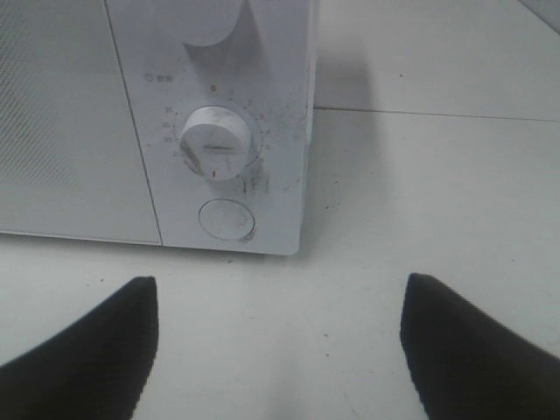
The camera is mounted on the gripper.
Query: how far left-right is the round button located at x=226, y=219 relative to the hand
A. right by 3.1cm B. left by 3.1cm
Result: B. left by 3.1cm
Query: Along the approach vector, what's the offset from the TCP to the round button located at x=226, y=219?
A. 9.8cm B. 15.3cm
Result: B. 15.3cm
